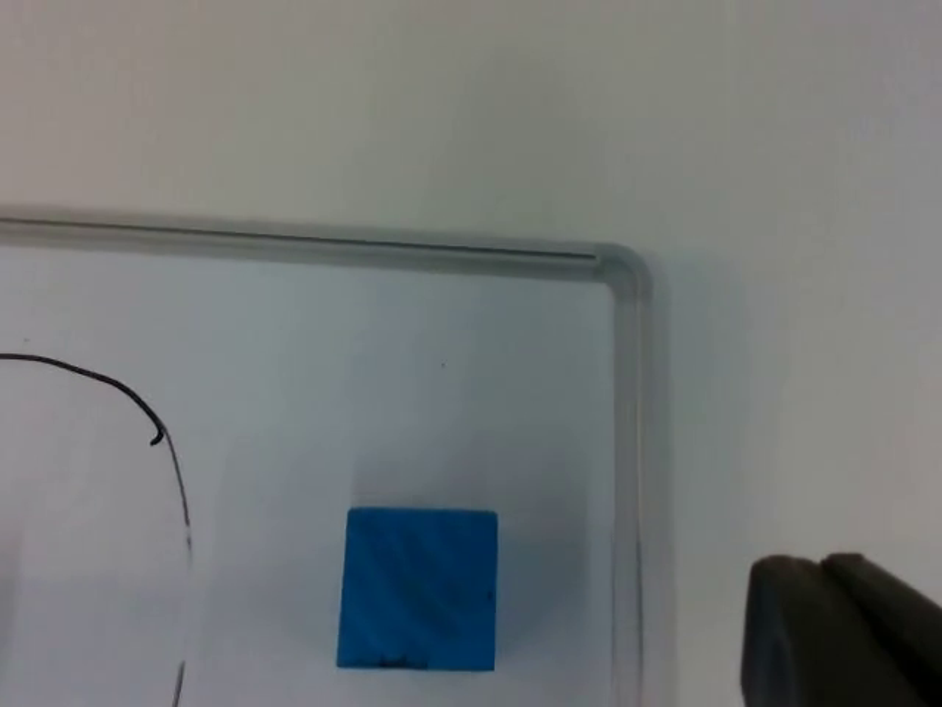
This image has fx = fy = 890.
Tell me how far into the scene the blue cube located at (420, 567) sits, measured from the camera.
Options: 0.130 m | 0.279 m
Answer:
0.279 m
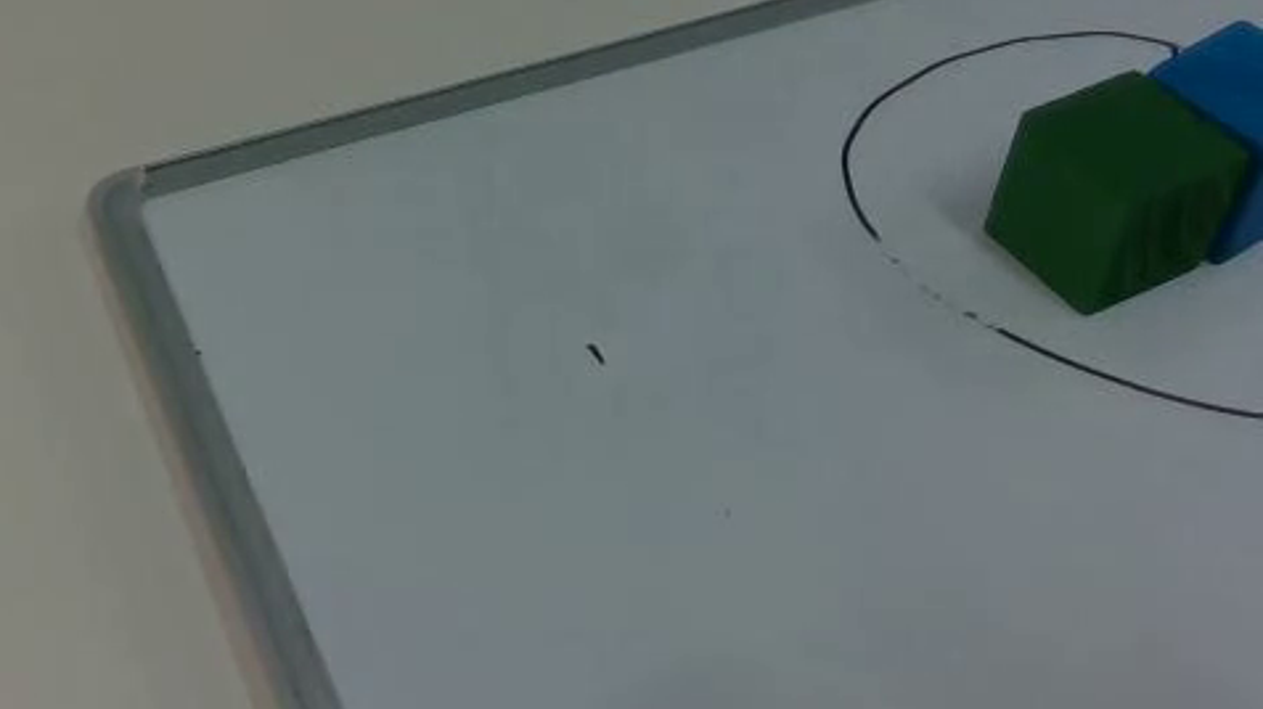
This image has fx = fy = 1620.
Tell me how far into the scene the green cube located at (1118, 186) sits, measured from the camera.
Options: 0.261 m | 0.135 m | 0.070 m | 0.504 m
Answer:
0.504 m
